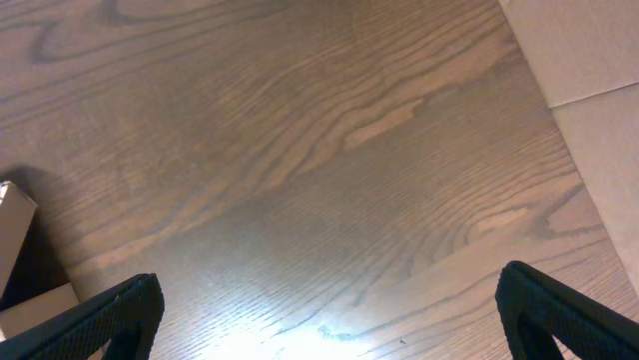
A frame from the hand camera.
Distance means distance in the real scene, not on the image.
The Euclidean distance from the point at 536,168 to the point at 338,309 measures 32.0 cm.
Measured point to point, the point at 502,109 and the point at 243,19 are 35.3 cm apart.
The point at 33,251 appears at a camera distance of 37.1 cm.
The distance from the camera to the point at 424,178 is 41.4 cm.
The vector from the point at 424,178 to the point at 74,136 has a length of 42.7 cm.
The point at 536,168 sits 42.8 cm from the camera.
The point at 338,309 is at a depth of 40.1 cm.
